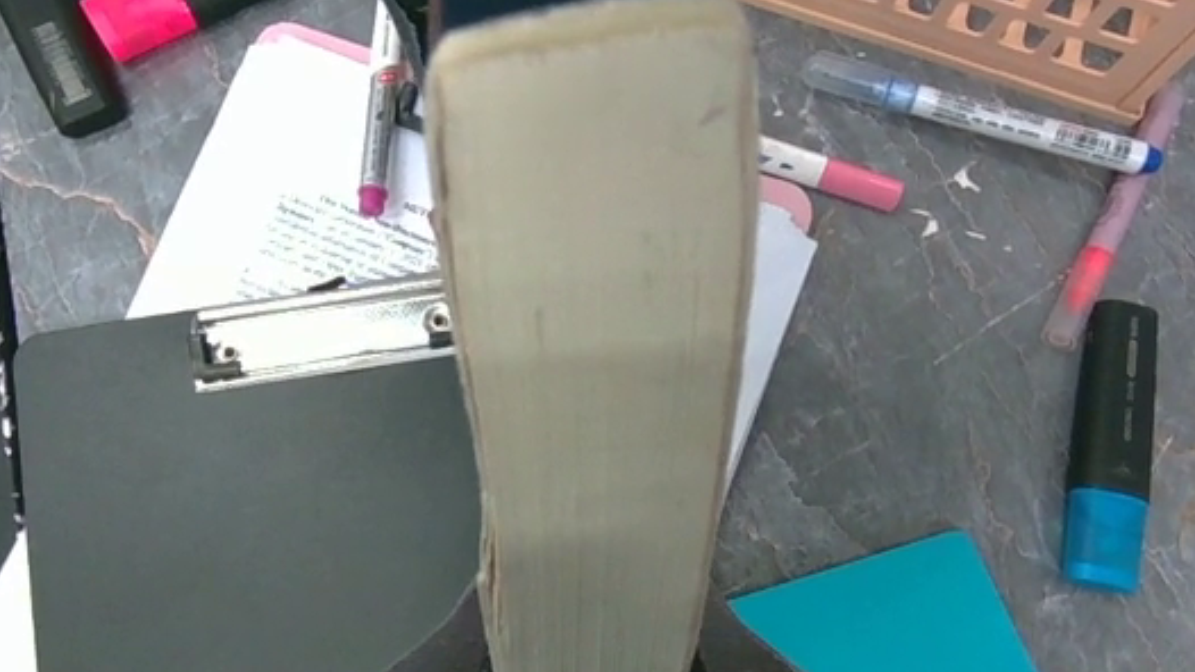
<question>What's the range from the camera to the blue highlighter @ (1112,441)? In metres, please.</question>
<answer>0.341</answer>
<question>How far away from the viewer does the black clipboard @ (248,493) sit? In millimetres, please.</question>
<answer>329</answer>
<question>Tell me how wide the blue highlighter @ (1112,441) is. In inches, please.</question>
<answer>1.1</answer>
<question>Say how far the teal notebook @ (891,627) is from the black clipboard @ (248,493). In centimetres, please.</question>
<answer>21.8</answer>
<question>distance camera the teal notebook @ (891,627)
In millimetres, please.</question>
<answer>321</answer>
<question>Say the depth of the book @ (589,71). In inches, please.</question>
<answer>1.9</answer>
